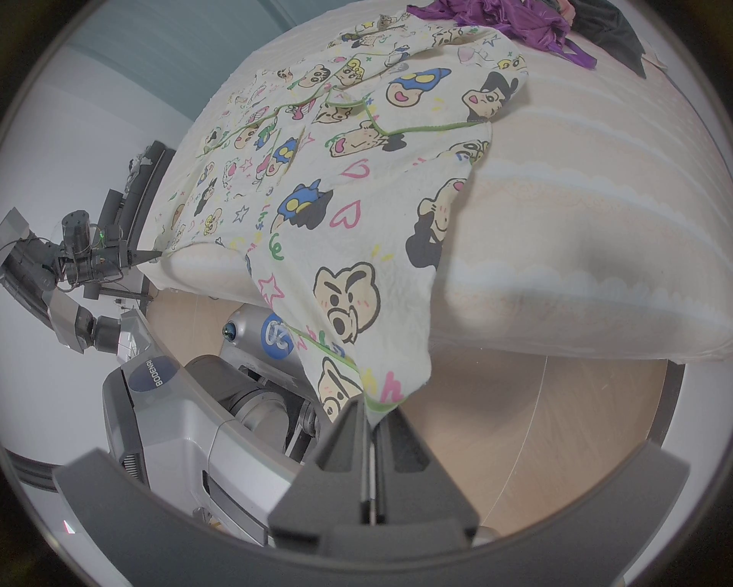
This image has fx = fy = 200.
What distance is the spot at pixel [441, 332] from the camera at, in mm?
138 millimetres
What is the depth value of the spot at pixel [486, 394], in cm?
45.0 centimetres
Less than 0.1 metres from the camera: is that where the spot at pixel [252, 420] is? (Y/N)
N
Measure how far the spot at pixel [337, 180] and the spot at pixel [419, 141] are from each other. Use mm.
66 millimetres
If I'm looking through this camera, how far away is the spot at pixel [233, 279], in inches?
7.8 inches
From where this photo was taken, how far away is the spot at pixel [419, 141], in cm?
11.7 centimetres
